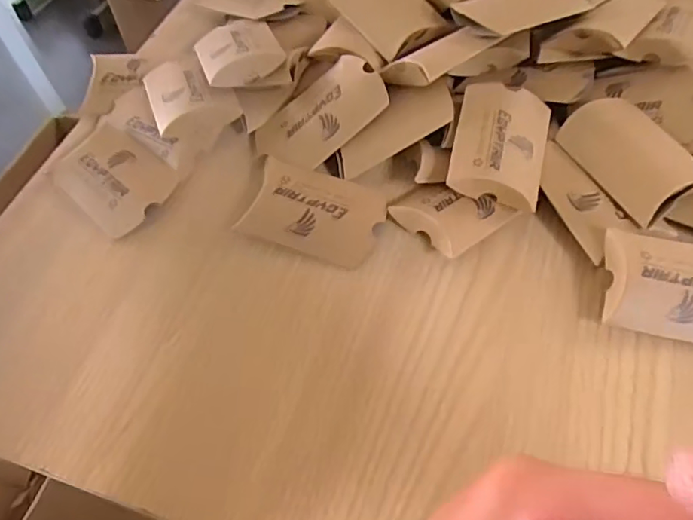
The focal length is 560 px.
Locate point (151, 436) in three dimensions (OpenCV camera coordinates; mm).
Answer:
(-102, 93, 293)

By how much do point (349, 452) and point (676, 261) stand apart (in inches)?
8.08

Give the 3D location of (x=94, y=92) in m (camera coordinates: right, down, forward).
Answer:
(-0.192, -0.128, 0.426)

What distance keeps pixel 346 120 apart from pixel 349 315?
5.22 inches

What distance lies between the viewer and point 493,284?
33.0 cm

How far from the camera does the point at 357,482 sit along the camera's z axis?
0.898 feet

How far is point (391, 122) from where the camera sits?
36.8 cm

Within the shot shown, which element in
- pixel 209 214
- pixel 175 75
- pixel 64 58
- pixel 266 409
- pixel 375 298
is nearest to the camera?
pixel 266 409

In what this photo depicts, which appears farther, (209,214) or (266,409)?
(209,214)

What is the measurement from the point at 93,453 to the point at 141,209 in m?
0.154

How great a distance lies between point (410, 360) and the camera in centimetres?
30.8

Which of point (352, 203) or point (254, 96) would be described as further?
point (254, 96)

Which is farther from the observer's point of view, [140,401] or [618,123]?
[618,123]

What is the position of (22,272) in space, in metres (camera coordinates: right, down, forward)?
(-0.204, 0.008, 0.353)

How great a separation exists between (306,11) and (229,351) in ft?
1.015

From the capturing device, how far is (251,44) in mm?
396

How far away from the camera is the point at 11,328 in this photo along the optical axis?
1.088 feet

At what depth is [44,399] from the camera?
1.007ft

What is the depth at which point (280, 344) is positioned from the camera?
31.6 cm

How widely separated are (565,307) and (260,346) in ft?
0.572

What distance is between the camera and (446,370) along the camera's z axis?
304 millimetres

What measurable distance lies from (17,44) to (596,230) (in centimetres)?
100.4

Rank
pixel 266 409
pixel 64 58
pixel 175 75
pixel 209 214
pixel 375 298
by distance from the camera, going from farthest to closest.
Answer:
pixel 64 58 → pixel 175 75 → pixel 209 214 → pixel 375 298 → pixel 266 409
